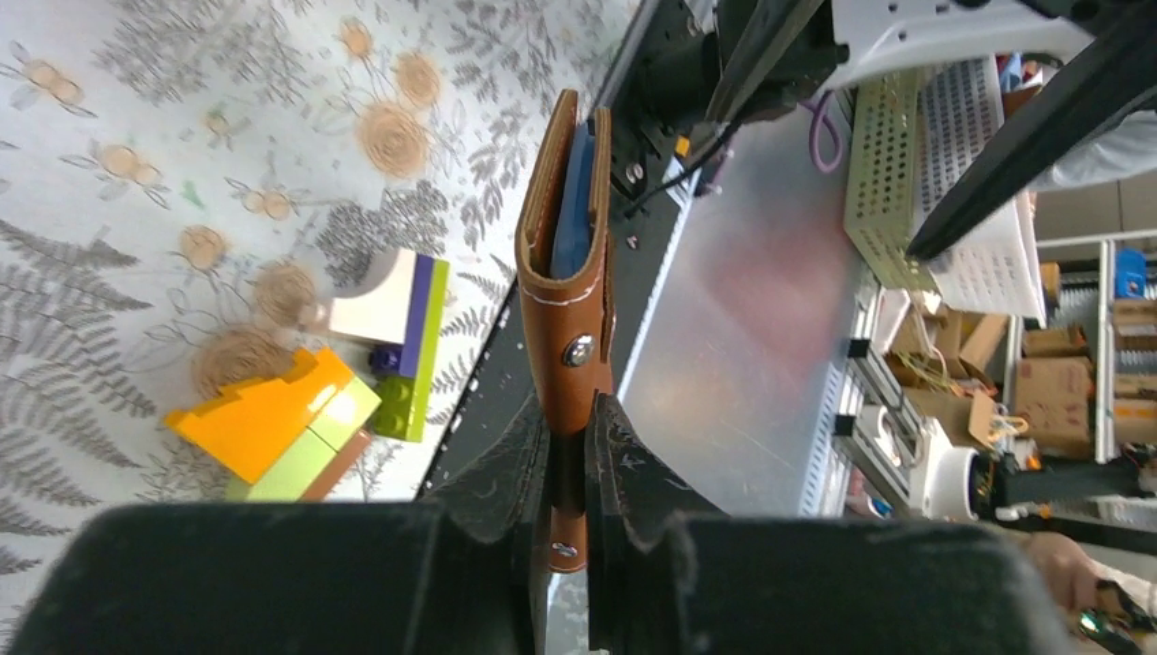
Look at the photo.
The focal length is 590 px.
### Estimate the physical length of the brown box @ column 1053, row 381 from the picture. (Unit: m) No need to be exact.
about 0.53 meters

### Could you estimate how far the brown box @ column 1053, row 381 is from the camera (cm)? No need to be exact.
about 331 centimeters

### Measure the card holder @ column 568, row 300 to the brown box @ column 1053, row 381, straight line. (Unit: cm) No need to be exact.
about 421 centimeters

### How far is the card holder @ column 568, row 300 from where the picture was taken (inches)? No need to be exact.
about 4 inches

